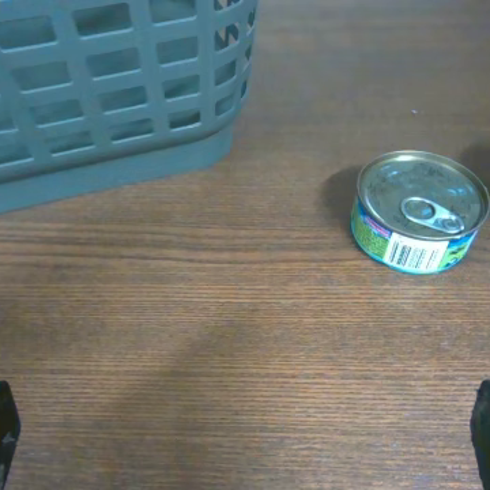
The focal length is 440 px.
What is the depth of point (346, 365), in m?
0.227
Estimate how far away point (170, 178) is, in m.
0.320
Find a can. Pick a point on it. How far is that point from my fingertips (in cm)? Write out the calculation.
Where the fingertips would meet: pixel (247, 405), depth: about 9.5 cm
Can: pixel (422, 203), depth: about 25.6 cm
Ahead = object depth - fingertip depth = 25.6 - 9.5 = 16.1 cm
Right of the fingertips: about 10.2 cm
Down from the fingertips: about -5.8 cm
Distance = sqrt(ahead^2 + right^2 + down^2) = sqrt(16.1^2 + 10.2^2 + (-5.8)^2) = 19.9 cm
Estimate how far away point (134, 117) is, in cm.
26.6
